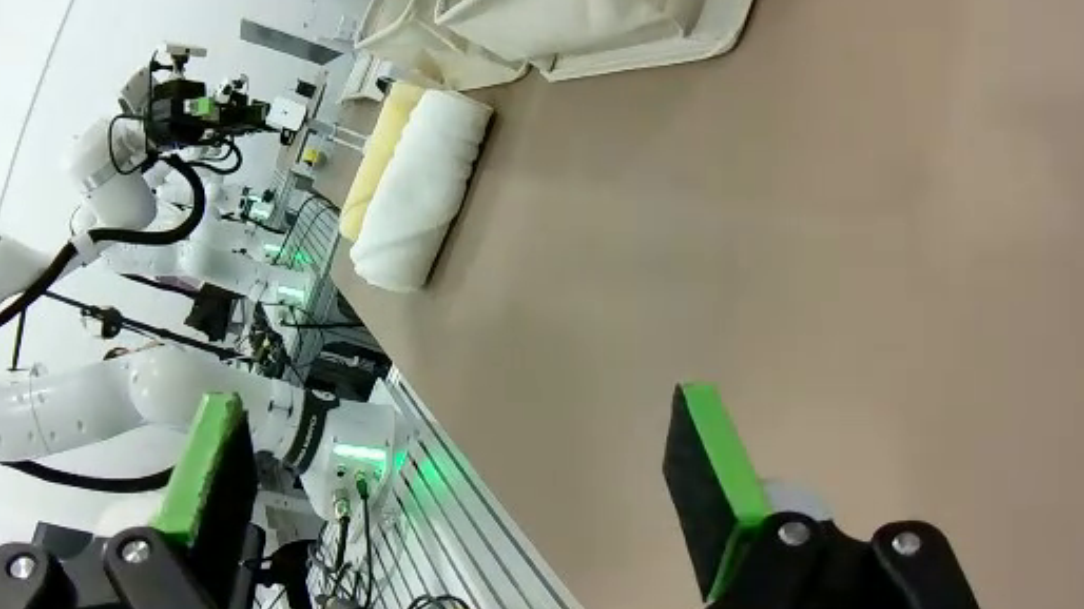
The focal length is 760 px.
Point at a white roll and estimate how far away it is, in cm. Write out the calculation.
Pixel: (418, 199)
Edge pixels: (377, 284), (465, 97)
Size in pixels = sqrt((465 - 377)^2 + (284 - 97)^2) = 207 px
Real size: about 20.7 cm
Distance from the camera = focal length * real size / size in pixels = 760 * 20.7 / 207 = 76.0 cm
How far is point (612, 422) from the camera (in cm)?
41.8
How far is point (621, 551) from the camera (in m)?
0.368
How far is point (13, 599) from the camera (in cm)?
7.4
